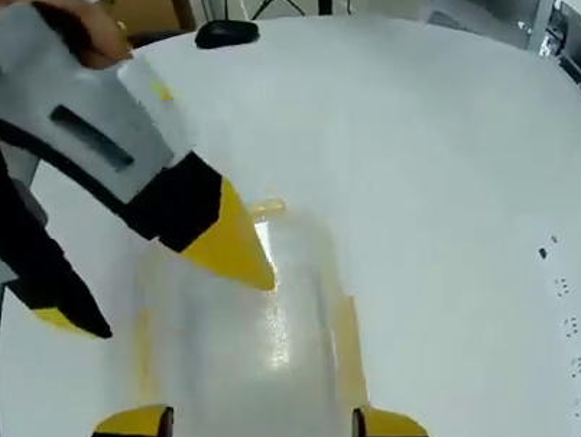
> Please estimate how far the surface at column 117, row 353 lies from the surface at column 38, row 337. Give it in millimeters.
My estimate is 103 millimeters.
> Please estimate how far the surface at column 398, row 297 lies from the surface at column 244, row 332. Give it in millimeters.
My estimate is 120 millimeters.
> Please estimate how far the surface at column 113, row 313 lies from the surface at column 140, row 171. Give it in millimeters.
My estimate is 206 millimeters.
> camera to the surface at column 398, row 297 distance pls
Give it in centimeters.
22.0 centimeters from the camera.
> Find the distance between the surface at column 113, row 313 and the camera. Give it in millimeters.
The camera is 215 millimeters from the surface at column 113, row 313.
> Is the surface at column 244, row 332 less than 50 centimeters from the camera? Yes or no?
Yes
